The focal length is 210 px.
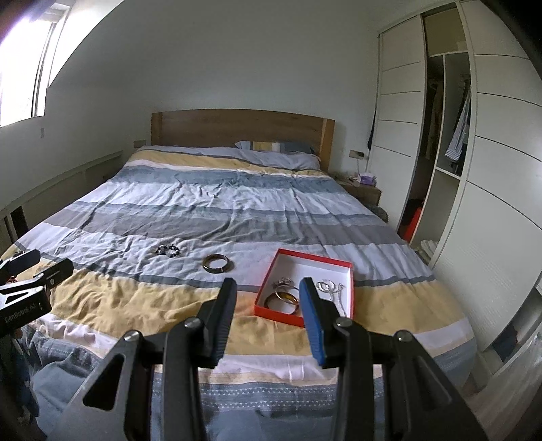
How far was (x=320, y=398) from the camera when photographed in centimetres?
23.3

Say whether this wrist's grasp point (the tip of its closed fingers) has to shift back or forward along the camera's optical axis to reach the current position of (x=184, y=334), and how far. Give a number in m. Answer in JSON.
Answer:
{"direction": "back", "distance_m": 0.065}

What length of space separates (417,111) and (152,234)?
195.2 centimetres

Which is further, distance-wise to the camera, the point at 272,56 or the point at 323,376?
the point at 272,56

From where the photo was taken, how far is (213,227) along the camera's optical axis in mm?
705

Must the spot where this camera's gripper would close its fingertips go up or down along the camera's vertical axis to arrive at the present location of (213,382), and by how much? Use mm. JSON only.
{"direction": "down", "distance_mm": 206}

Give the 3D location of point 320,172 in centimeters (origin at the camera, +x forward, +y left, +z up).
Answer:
(166.3, -44.4, 46.3)

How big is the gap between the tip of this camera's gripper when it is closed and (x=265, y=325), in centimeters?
30.0

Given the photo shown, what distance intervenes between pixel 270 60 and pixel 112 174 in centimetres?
204.3

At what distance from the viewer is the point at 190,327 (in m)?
0.068

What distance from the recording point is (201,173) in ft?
4.331

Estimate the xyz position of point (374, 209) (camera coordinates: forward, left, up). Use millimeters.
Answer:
(1798, -1021, 175)

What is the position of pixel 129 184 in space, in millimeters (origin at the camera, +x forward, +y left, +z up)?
(1065, 858, 274)

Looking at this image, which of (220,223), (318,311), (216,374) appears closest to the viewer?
(318,311)

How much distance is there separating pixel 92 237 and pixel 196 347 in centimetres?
76.7

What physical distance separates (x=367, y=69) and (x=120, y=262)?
260.6 cm

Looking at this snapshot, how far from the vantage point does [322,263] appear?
545 millimetres

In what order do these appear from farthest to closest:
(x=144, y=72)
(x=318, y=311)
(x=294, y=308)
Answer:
1. (x=144, y=72)
2. (x=294, y=308)
3. (x=318, y=311)

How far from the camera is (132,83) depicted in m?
1.493

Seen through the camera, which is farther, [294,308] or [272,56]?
[272,56]

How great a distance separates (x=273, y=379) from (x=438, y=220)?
185.0 cm

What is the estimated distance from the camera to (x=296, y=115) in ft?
5.883

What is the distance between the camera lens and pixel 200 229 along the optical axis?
68.4 centimetres

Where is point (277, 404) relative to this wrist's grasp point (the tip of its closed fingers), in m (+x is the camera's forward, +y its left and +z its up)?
(0.092, -0.014, -0.221)

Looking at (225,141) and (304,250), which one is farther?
(225,141)

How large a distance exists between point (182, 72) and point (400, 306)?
2.427 meters

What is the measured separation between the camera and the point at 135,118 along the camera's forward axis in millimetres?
1697
